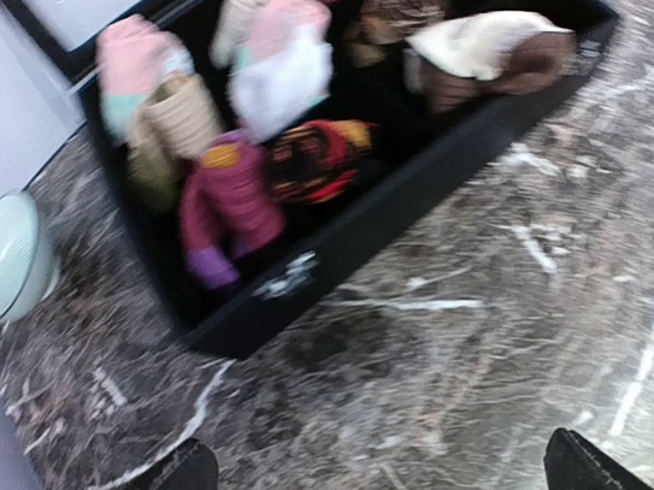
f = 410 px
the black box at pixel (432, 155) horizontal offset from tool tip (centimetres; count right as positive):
+2.7
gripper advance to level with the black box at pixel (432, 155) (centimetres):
14.0
